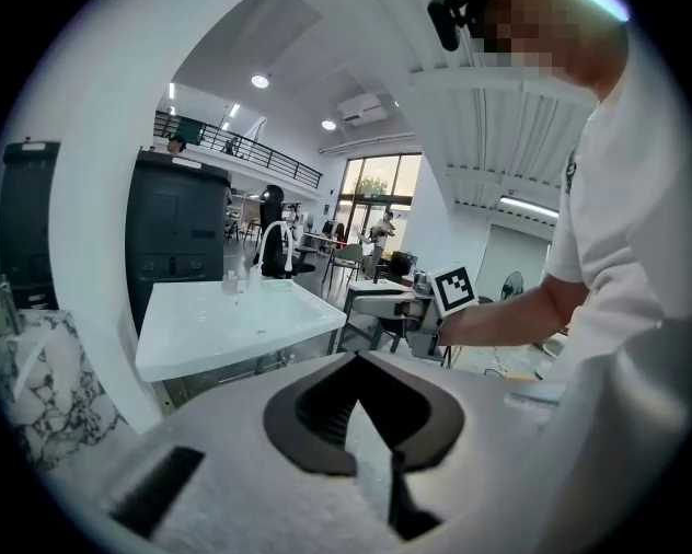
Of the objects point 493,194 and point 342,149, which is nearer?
point 493,194

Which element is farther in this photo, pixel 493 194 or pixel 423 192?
pixel 423 192

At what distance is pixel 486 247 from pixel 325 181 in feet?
21.546

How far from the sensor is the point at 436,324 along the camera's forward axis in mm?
216

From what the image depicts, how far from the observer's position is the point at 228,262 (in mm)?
2864

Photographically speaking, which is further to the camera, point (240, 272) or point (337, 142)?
point (337, 142)

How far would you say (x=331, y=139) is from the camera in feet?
19.228

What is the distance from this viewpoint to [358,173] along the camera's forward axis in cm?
597.6

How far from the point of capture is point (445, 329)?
9.02 inches

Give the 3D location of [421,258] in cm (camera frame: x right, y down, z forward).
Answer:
(221.3, -53.1, 460.0)

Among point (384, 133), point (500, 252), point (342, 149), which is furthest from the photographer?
point (342, 149)

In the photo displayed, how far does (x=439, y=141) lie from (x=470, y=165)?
0.855m

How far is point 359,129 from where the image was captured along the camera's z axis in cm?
488.0

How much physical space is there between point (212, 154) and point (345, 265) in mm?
5279

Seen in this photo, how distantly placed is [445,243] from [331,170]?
220.85 inches

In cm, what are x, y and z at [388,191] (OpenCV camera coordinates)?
(147.8, -303.4, 531.4)

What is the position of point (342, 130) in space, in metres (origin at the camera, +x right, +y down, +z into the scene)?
(-0.168, -5.518, 4.992)

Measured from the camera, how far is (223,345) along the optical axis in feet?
1.186

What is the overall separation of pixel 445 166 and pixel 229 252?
486.3 centimetres

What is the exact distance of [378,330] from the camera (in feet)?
4.070

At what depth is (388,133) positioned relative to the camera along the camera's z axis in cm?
428.8

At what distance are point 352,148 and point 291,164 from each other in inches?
95.16

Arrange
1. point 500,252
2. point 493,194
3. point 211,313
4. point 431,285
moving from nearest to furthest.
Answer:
point 431,285 < point 211,313 < point 493,194 < point 500,252
